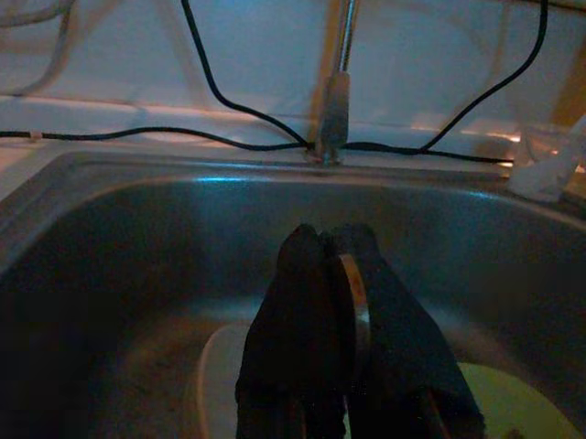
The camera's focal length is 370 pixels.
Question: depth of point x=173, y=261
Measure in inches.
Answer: 13.8 inches

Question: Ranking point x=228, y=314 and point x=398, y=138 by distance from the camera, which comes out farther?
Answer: point x=398, y=138

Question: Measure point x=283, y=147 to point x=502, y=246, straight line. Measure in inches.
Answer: 10.6 inches

